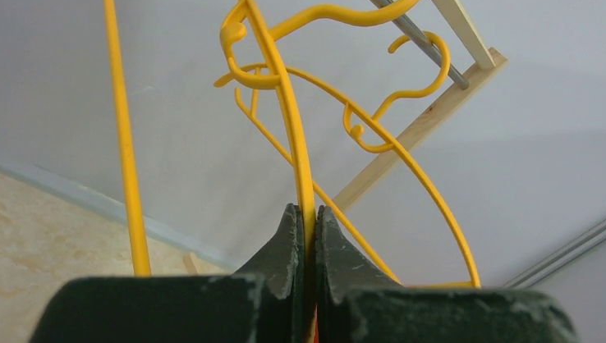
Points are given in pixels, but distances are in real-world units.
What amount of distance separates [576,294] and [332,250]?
955 mm

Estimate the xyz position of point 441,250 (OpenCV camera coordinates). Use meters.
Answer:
(0.321, 0.184, 0.815)

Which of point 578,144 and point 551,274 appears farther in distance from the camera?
point 551,274

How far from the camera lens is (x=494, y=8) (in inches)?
20.68

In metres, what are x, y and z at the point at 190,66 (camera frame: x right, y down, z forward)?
(-0.173, -0.162, 0.546)

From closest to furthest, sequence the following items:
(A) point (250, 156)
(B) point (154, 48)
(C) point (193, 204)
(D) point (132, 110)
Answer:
(B) point (154, 48) → (D) point (132, 110) → (A) point (250, 156) → (C) point (193, 204)

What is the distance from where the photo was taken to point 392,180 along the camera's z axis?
69.4 cm

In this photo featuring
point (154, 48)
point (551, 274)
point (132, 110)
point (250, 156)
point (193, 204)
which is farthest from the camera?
point (551, 274)

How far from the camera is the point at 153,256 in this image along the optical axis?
65.7cm

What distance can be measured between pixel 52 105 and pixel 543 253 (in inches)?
41.94

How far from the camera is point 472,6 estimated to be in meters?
0.52

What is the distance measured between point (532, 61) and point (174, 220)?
71.1 centimetres

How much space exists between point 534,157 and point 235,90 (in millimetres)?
584

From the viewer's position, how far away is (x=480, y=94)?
1.975 feet

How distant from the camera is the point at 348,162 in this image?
66.3cm

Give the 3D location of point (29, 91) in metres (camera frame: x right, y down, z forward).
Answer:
(-0.418, -0.122, 0.544)

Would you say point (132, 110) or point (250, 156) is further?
point (250, 156)

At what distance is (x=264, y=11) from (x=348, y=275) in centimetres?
51.5

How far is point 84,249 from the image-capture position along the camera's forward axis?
1.915 ft

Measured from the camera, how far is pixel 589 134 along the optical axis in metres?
0.66

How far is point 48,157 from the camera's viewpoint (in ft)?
2.01

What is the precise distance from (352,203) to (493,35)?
1.167 feet

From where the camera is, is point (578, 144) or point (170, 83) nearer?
point (170, 83)
